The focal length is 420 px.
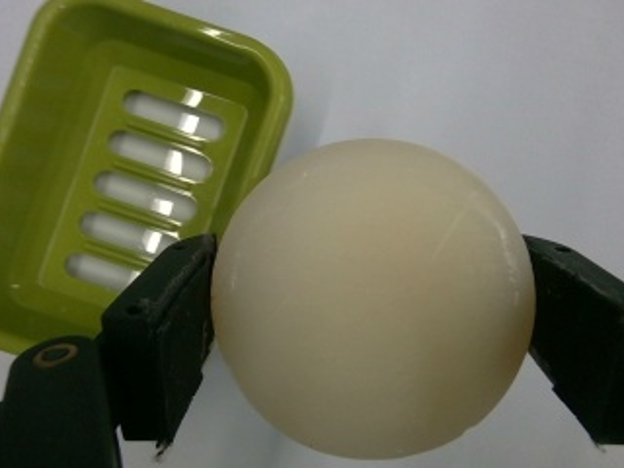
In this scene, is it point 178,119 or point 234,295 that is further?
point 178,119

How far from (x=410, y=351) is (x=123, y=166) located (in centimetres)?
14.4

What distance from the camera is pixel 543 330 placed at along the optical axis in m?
0.08

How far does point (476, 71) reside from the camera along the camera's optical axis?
0.606 ft

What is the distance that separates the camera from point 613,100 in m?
0.18

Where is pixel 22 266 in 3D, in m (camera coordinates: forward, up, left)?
(0.166, -0.012, 0.111)

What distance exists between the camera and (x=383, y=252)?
0.07 meters

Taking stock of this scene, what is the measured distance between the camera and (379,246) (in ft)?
0.24

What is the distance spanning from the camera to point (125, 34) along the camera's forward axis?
0.526ft

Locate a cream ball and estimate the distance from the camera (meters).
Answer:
[373,311], 0.075 meters

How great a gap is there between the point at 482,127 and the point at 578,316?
0.13 meters

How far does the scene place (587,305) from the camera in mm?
72

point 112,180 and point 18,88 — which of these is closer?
point 18,88

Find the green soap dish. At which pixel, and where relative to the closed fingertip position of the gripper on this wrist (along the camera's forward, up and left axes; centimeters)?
(39, 184), offset (5.1, 2.6, 11.7)

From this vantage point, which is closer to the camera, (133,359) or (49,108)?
(133,359)

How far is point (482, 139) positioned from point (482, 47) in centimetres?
4.1

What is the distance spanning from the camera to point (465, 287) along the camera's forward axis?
0.243ft

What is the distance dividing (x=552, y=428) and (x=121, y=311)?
192 mm

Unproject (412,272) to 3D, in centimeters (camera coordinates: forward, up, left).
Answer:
(7.4, -0.7, -1.8)
